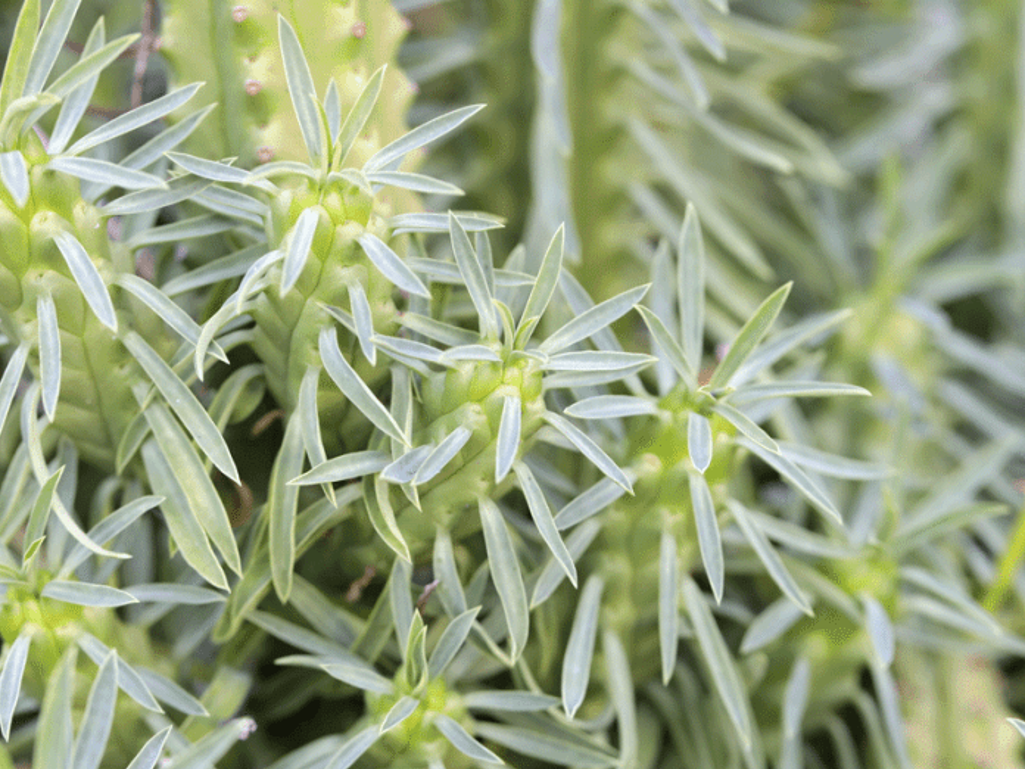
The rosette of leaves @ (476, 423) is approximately 9.2 cm in width.
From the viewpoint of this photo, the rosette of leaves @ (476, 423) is 42.7 cm away.
